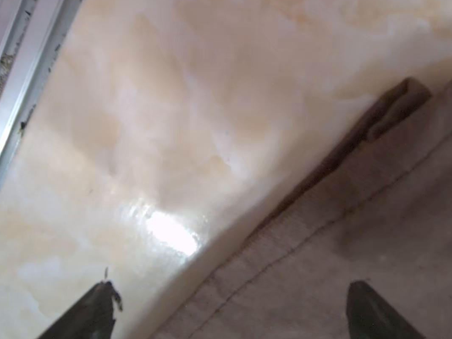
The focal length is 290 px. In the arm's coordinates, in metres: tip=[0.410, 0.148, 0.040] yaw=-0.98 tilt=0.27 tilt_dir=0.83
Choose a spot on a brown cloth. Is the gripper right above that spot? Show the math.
Brown cloth: pixel (450, 215)
Going straight down, the gripper lands at: (232, 248)
Gap right in the picture: about 0.085 m
Gap up in the picture: about 0.018 m
Picture right, in the arm's axes = (cos(yaw), sin(yaw)) = (cos(-0.98), sin(-0.98)) = (0.557, -0.830)
Picture up, in the arm's axes = (-sin(yaw), cos(yaw)) = (0.830, 0.557)
Move = gap right * picture right + gap up * picture up = 0.085 * (0.557, -0.830) + 0.018 * (0.830, 0.557) = (0.062, -0.061) m
New position = tip + move = (0.410, 0.148) + (0.062, -0.061) = (0.472, 0.087) m
Distance to move = sqrt(0.062^2 + (-0.061)^2) = 0.087 m
Lined up (within 0.02 m)? 0.087 >= 0.02, so no
